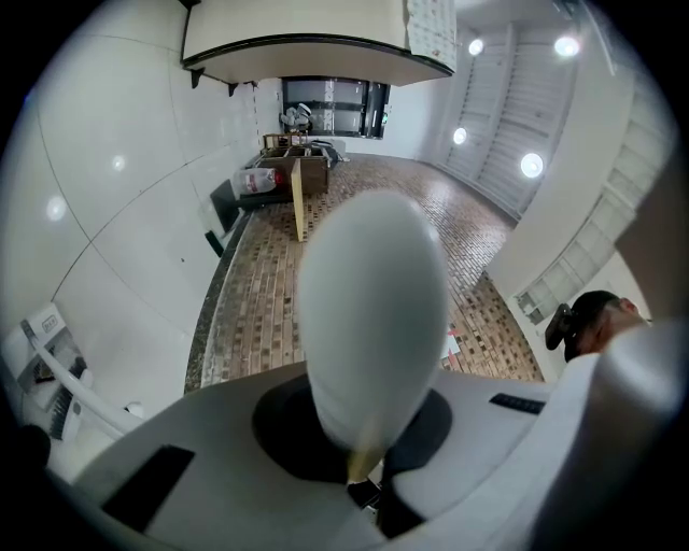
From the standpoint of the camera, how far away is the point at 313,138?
412.3 centimetres

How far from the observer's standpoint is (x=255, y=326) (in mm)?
872

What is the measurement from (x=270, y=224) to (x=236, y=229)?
0.36 meters

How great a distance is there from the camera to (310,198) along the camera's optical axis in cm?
201.6

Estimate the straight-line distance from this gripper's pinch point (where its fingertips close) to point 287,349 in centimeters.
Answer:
86.1

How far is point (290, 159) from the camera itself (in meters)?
1.64

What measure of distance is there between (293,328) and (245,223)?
1300 mm

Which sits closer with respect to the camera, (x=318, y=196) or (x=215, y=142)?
(x=215, y=142)

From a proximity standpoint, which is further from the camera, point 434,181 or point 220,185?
point 434,181

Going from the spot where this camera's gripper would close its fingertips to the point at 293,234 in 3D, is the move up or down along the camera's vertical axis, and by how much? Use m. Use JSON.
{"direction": "up", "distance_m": 0.409}

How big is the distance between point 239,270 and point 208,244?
0.32 m

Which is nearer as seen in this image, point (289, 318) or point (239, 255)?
point (289, 318)

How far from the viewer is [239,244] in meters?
1.32

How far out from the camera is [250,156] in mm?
1727

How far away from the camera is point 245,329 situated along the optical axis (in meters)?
0.85

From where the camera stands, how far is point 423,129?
423.0cm

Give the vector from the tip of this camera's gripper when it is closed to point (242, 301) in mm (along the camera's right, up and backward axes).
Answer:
(-694, -150, -858)

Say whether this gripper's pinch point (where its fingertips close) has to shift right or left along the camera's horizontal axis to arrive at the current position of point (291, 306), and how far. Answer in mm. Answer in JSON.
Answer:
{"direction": "left", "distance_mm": 355}

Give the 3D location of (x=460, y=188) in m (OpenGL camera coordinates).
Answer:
(2.867, 2.076, -3.319)

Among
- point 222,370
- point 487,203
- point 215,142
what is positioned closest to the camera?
point 222,370

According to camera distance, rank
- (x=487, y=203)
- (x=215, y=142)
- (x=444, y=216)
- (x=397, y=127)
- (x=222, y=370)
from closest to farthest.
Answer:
(x=222, y=370), (x=215, y=142), (x=444, y=216), (x=487, y=203), (x=397, y=127)

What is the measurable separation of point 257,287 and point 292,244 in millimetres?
499

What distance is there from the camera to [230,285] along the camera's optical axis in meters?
1.04

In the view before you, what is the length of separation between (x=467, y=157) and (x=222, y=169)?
6546mm

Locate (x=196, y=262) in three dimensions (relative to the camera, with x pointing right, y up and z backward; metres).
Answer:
(-1.003, 0.063, -0.864)

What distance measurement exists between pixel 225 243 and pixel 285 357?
3.720 ft

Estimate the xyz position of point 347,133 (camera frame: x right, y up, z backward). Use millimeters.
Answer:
(44, 4343, -4217)
